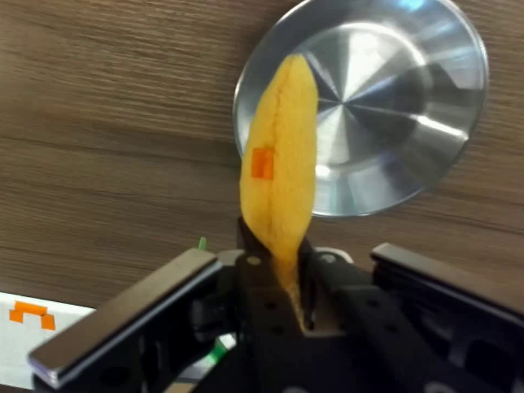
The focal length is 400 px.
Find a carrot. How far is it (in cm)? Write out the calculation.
Position in the image: (280, 158)
Endpoints: (241, 176), (315, 179)
Apparent size = sqrt((315 - 241)^2 + (179 - 176)^2) = 74 px
Actual size ≈ 2.7 cm
Depth = focal length * actual size / apparent size = 400 * 2.7 / 74 = 14.6 cm
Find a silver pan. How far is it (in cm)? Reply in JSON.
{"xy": [383, 174], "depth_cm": 26.8}
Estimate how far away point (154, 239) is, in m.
0.318
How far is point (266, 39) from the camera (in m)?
0.228
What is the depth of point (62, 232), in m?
0.322
